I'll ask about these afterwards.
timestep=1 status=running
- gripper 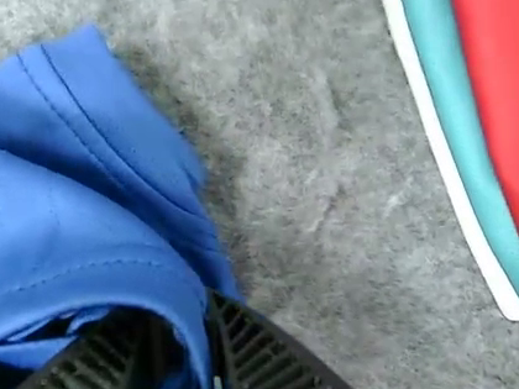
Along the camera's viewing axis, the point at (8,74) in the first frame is 6.0 inches out.
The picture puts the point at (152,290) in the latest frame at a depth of 4.5 inches.
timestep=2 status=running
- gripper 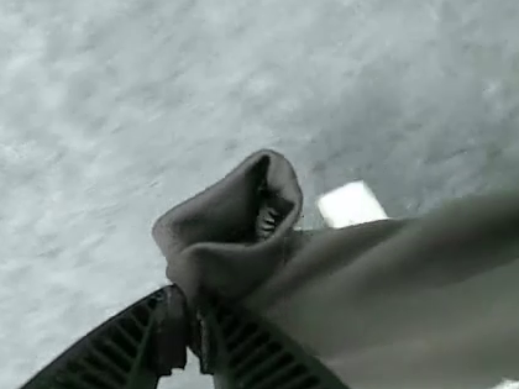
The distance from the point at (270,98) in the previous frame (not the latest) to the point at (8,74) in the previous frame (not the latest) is 3.1 inches.
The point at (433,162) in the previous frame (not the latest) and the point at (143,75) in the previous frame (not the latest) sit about 3.8 inches from each other.
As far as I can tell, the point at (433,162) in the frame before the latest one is 7.5 inches from the camera.
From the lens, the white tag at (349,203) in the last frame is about 7.5 inches away.
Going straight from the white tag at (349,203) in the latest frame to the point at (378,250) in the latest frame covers 1.0 inches.
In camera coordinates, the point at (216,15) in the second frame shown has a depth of 6.7 inches.
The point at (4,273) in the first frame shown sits 4.8 inches from the camera.
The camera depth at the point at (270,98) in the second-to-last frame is 7.2 inches.
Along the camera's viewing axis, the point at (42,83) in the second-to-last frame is 6.0 inches out.
